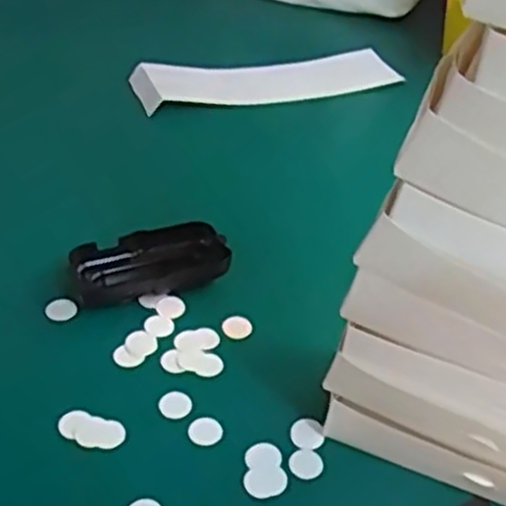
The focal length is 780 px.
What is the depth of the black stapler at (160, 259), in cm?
57.9
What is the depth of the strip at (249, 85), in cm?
79.4
